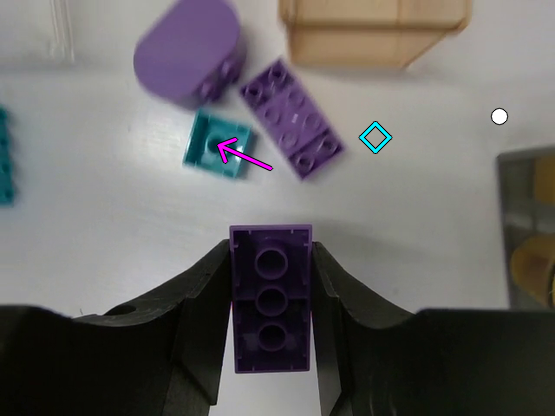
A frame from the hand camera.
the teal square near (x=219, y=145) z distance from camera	194 millimeters
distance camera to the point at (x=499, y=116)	206 millimeters
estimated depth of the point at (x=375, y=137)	209 millimeters
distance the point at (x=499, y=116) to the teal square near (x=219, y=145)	171 millimeters
